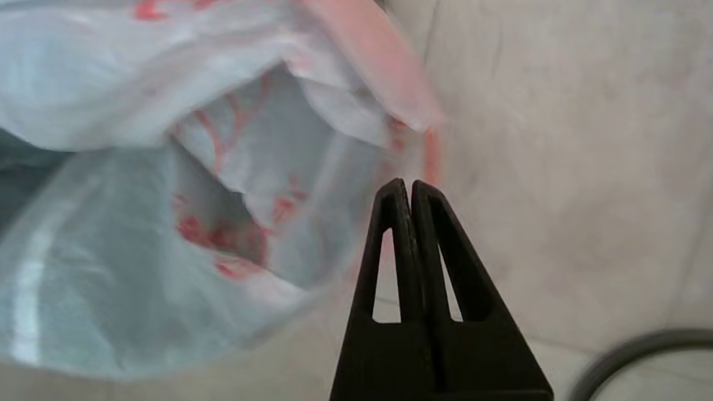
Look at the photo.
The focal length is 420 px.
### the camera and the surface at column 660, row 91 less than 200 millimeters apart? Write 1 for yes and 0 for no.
0

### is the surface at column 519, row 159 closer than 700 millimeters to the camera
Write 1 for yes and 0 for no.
1

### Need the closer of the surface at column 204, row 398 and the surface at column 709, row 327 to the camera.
the surface at column 709, row 327

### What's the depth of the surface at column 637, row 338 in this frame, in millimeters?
405 millimeters

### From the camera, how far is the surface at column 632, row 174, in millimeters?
375 millimeters

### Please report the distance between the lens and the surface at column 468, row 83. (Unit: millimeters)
387 millimeters

